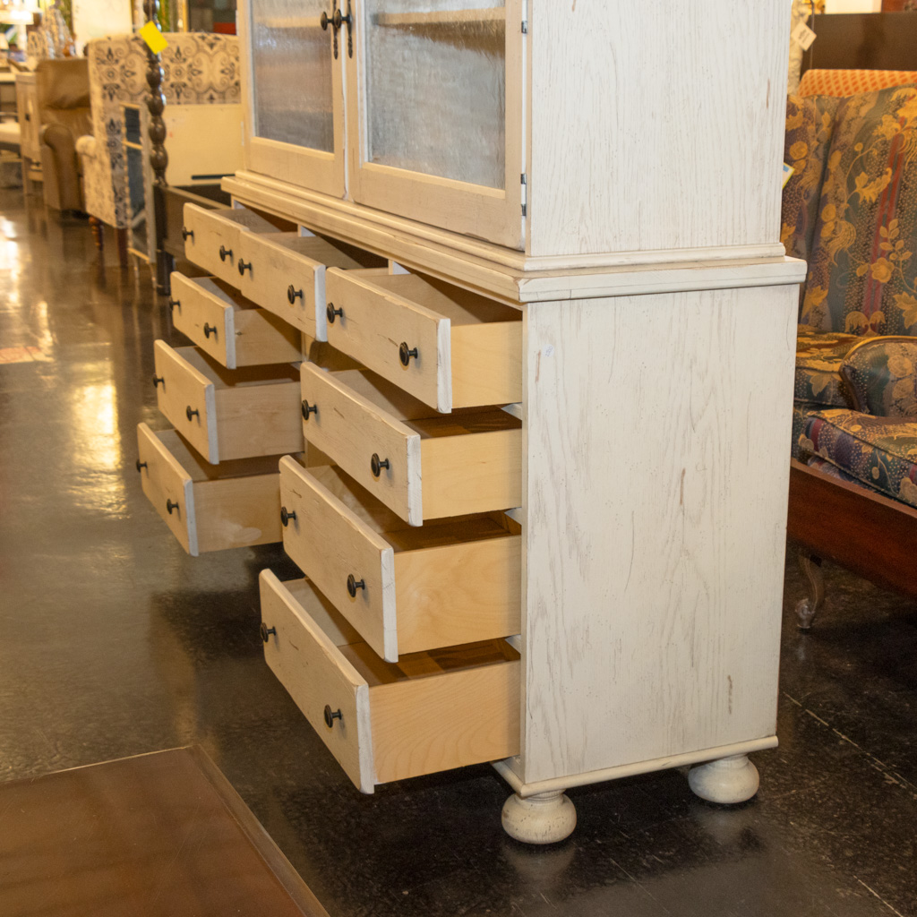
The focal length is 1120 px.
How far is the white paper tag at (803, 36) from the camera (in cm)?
317.9
